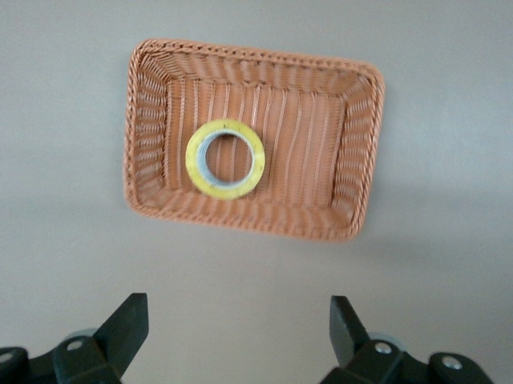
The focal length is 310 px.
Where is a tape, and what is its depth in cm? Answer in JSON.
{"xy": [221, 190], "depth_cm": 45.1}
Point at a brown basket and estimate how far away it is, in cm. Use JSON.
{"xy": [313, 107], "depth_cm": 46.6}
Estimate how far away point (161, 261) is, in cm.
52.3
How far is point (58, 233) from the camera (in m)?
0.522
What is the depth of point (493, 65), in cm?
45.3
